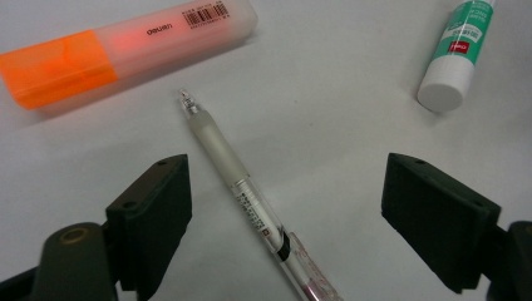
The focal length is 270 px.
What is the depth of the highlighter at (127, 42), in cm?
12.7
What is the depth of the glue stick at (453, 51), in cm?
16.2
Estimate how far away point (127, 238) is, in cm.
6.1
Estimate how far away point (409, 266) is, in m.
0.153
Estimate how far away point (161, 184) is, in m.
0.075
